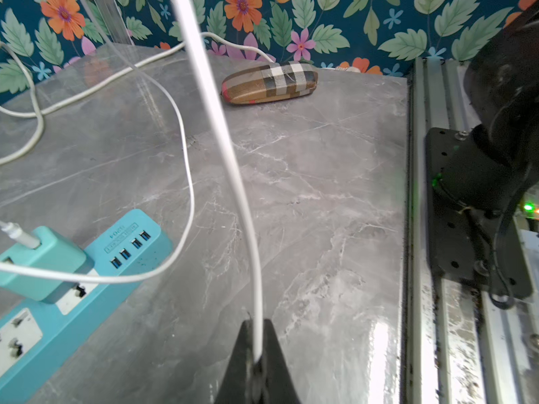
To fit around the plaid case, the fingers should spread 5.6 centimeters.
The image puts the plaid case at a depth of 36.8 centimeters.
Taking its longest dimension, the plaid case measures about 16.2 centimeters.
